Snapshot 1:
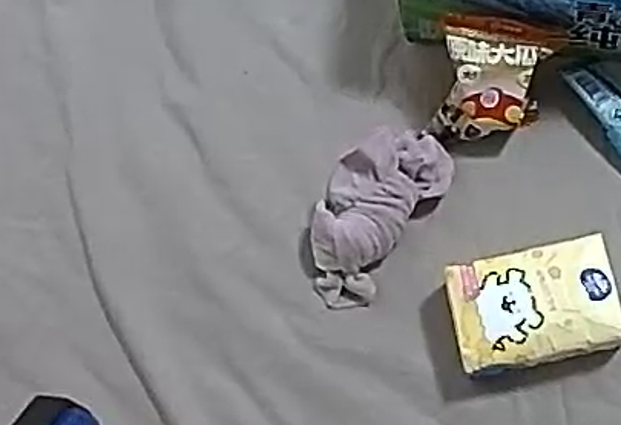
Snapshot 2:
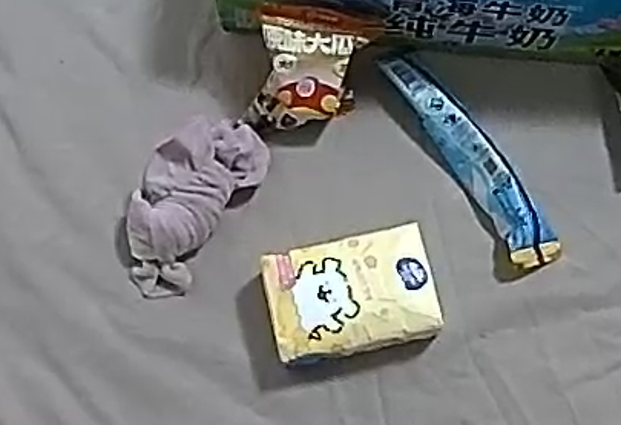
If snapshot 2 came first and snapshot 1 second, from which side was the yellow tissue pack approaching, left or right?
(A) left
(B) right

(A) left

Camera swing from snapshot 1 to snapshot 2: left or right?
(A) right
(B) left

(A) right

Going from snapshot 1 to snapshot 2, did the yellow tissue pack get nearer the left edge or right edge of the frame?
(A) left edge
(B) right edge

(A) left edge

